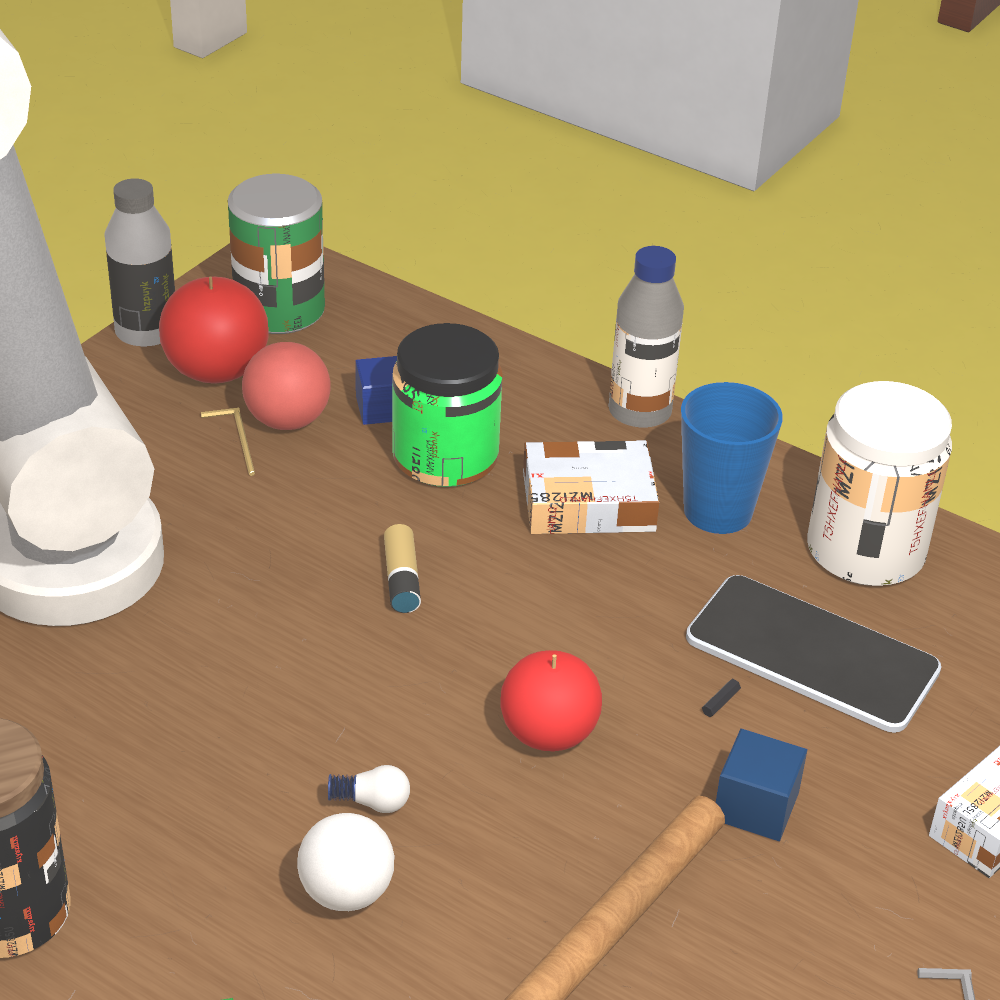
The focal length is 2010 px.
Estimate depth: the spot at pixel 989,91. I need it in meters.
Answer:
3.54
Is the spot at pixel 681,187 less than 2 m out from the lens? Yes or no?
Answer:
No.
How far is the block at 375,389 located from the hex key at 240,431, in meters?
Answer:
0.11
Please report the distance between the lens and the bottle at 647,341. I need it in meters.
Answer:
1.50
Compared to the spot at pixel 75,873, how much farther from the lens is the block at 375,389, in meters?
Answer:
0.32
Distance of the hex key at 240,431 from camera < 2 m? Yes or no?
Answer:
Yes.
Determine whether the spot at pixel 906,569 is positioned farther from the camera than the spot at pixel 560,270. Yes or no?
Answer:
No.
